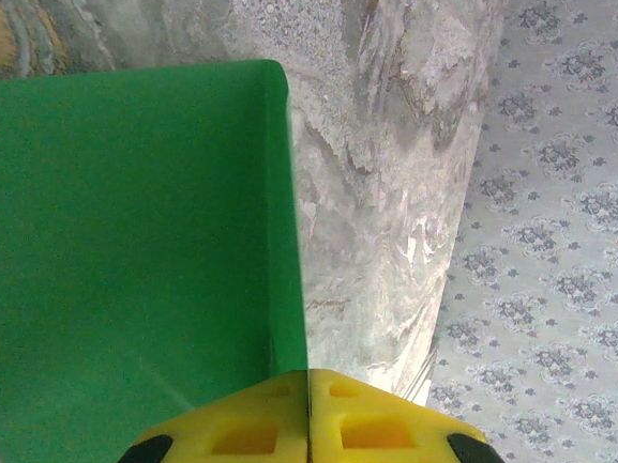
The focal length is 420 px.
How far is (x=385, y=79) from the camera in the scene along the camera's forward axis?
0.724ft

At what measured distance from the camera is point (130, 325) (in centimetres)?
10.4

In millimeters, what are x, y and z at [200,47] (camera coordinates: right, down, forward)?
(-28, -48, 108)

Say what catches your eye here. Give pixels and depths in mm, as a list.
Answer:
- sheet [115, 245]: 96 mm

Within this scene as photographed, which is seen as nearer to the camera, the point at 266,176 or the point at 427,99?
the point at 266,176

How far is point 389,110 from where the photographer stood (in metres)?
0.236

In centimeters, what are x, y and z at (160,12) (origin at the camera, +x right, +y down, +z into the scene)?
(-3.4, -5.0, 9.5)

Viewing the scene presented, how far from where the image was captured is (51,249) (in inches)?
3.32

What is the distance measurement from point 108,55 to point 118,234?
0.039 m

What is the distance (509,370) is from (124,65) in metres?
0.702

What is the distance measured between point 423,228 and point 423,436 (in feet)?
1.087

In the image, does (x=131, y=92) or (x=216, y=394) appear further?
(x=216, y=394)

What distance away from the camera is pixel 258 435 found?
70 millimetres

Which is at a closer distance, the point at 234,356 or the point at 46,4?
the point at 46,4

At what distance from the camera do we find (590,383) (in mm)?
596

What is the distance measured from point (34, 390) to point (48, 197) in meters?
0.042

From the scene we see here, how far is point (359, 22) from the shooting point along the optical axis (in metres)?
0.180

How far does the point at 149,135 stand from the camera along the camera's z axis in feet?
0.321
